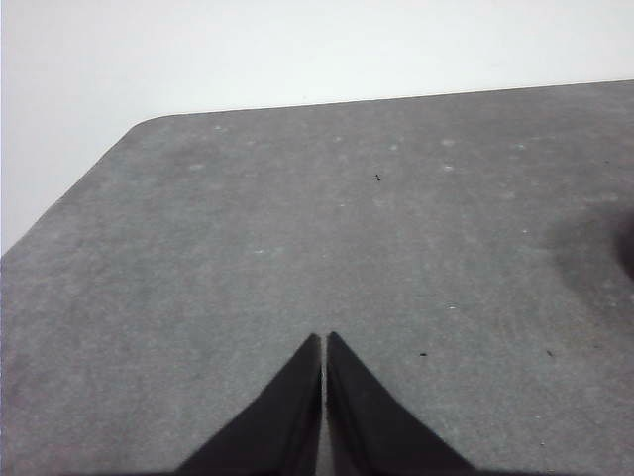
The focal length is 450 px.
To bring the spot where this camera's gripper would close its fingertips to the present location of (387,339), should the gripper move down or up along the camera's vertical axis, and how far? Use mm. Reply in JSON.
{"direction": "down", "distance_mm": 34}

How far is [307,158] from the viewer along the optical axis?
0.535 metres

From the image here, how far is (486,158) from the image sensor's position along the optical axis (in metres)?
0.499

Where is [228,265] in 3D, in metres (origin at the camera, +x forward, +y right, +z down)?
(0.364, -0.078, 0.022)

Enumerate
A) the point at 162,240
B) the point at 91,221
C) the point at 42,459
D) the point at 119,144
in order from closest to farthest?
the point at 42,459
the point at 162,240
the point at 91,221
the point at 119,144

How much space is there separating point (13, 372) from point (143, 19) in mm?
520

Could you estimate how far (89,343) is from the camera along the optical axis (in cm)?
30.1

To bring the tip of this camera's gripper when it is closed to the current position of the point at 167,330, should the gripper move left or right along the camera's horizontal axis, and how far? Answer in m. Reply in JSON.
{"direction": "left", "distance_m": 0.107}

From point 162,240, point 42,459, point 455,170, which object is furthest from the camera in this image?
point 455,170

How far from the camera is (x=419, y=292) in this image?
0.320 metres

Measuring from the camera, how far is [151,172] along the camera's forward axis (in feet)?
1.755

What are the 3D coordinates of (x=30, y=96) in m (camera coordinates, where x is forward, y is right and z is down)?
(0.671, -0.438, -0.211)

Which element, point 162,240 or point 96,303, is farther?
point 162,240

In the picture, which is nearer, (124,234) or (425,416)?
(425,416)

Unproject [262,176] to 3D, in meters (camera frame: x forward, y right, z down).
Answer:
(0.504, -0.070, -0.070)

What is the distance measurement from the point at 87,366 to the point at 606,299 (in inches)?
13.35

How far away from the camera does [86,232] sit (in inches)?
16.76

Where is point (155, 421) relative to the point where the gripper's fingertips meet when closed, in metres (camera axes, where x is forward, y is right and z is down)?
(0.124, -0.094, 0.071)

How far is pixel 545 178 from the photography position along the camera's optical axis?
448 mm

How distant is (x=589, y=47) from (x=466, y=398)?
0.648 meters

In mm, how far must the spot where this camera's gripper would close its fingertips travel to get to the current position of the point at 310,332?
175

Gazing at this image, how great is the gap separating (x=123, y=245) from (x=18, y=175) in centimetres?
47.3

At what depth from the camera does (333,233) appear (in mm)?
393

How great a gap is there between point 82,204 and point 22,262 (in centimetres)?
10.2

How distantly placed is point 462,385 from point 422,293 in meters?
0.080

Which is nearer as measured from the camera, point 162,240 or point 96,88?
point 162,240

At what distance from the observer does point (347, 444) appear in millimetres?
87
